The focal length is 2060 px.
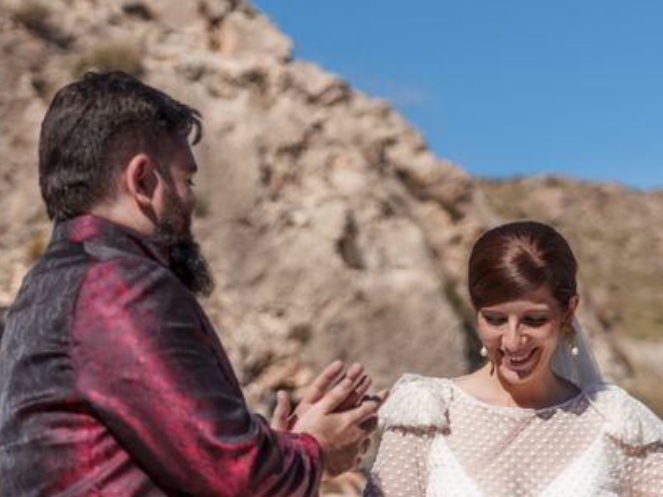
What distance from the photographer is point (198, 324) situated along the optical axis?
360 cm

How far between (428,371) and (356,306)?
109 centimetres

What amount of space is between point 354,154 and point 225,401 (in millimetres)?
21577

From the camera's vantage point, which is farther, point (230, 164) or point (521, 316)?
point (230, 164)

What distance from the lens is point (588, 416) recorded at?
533 cm

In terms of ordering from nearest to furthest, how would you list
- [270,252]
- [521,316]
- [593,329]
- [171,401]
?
1. [171,401]
2. [521,316]
3. [270,252]
4. [593,329]

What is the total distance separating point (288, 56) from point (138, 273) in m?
23.4

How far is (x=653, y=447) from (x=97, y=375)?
2.25 metres

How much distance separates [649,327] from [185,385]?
53.8m

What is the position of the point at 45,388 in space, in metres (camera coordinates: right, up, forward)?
(-0.49, -0.24, 3.56)

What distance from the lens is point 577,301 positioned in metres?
5.23

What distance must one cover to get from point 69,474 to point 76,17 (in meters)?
20.7

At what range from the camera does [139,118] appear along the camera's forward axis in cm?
377

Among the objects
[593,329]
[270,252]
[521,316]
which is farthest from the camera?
[593,329]

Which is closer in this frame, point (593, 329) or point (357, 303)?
point (357, 303)

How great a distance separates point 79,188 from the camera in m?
3.76

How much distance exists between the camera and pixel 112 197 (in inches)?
148

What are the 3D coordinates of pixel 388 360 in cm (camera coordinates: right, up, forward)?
(64, -125, 2292)

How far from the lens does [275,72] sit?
995 inches

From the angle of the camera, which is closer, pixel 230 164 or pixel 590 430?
pixel 590 430

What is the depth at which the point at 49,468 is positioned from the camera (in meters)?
3.52

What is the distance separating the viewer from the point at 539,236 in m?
5.14

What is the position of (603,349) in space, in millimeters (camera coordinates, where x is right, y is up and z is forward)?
(3593, -1331, 27226)
